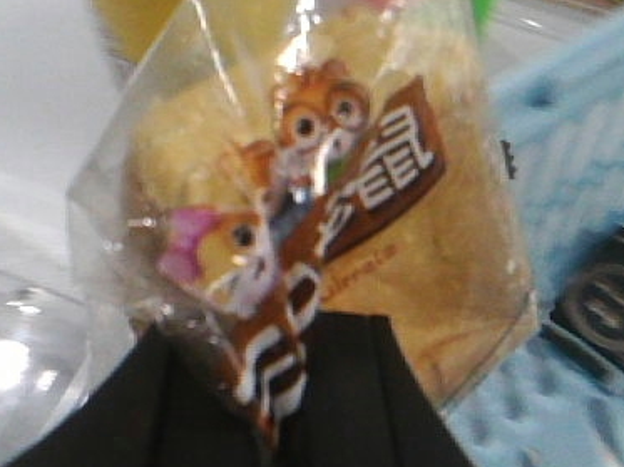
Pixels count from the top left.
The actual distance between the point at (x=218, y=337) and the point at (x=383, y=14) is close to 53 mm.
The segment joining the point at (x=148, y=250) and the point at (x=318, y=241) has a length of 22 mm.
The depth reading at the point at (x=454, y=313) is 137 mm.
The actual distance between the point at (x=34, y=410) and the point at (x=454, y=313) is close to 344 mm.
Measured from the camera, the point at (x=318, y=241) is 107 mm away.
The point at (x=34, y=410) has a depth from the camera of 427 mm.
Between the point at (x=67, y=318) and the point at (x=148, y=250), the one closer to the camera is the point at (x=148, y=250).
